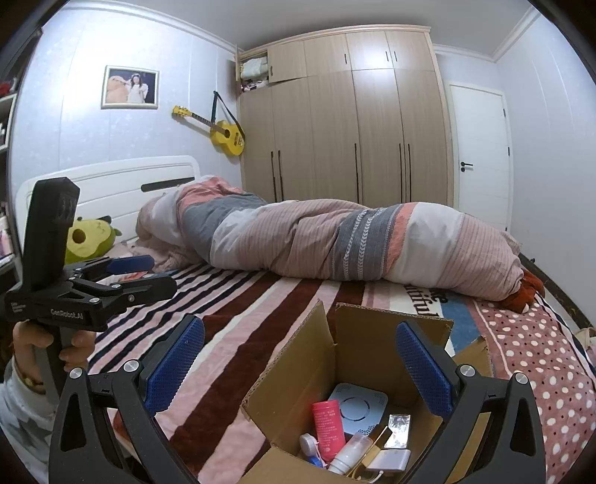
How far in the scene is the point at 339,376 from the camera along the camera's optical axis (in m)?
0.291

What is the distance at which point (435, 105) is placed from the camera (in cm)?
145.5

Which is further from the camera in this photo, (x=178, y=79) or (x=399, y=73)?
(x=399, y=73)

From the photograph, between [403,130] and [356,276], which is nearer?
[356,276]

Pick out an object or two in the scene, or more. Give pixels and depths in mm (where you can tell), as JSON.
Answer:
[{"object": "white headboard", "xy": [112, 186], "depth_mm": 981}, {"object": "pink tube", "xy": [327, 421], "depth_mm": 205}, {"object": "white adapter", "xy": [389, 460]}, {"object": "white bottle", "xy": [348, 452]}, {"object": "open cardboard box", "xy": [298, 376], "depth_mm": 206}, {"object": "green plush toy", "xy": [88, 238]}]

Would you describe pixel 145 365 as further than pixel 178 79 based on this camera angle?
No

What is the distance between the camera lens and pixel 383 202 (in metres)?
1.975

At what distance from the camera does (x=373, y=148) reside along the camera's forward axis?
1832 mm

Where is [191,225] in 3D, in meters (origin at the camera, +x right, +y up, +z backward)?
(-0.401, 0.110, -0.798)

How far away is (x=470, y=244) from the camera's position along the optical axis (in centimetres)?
45.2

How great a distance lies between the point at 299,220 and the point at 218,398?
0.536 m

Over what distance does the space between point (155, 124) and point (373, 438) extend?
196.6cm

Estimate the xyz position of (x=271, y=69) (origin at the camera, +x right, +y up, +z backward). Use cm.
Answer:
(-27.0, 194.1, -182.4)

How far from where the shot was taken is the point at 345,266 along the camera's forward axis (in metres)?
0.620

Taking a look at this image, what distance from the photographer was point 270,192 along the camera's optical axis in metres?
2.342

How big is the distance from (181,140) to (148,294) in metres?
1.906

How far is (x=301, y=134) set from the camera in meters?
2.011

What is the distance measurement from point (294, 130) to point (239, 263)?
1770mm
